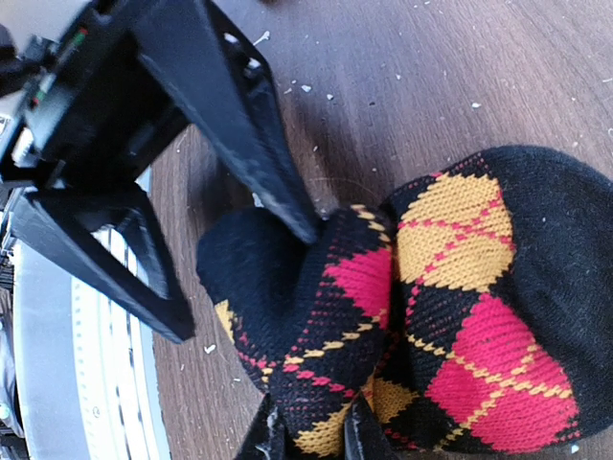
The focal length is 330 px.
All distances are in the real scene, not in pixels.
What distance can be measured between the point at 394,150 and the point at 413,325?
0.212ft

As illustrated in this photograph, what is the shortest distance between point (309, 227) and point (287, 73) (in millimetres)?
102

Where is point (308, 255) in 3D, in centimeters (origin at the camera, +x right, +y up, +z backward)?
(0.0, -0.7, -8.7)

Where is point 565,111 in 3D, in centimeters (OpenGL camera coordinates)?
(8.7, 4.0, -8.3)

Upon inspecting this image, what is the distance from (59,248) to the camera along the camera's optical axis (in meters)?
0.09

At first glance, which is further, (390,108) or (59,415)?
(59,415)

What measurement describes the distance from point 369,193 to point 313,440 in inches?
3.31

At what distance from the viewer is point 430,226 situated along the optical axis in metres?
0.08

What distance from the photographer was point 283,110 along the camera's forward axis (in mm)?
148

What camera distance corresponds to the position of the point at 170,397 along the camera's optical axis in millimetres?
155

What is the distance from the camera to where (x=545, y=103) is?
8.7cm

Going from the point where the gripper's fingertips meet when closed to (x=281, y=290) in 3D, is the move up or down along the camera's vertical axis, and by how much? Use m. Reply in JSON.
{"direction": "up", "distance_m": 0.039}

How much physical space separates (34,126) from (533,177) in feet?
0.49

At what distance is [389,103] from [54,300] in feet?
1.24

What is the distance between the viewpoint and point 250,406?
12.6 centimetres

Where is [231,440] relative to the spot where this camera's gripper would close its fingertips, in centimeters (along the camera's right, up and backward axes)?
(-3.9, -4.5, -3.6)

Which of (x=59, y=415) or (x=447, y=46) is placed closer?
(x=447, y=46)

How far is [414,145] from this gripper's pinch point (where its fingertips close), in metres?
0.09

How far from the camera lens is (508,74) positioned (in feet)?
0.31

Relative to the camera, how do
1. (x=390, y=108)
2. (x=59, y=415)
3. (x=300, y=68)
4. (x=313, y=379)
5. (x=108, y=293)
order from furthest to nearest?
(x=59, y=415)
(x=300, y=68)
(x=390, y=108)
(x=108, y=293)
(x=313, y=379)

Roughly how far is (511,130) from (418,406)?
93 millimetres

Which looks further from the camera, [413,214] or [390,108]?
[390,108]

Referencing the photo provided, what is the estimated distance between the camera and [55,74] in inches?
2.79

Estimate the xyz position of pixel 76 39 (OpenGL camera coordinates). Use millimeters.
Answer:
(-69, 55, -67)

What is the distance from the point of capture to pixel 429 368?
7.6cm

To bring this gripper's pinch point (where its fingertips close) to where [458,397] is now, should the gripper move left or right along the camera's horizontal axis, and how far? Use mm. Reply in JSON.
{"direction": "right", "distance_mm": 35}

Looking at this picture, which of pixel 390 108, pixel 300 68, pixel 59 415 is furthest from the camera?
pixel 59 415
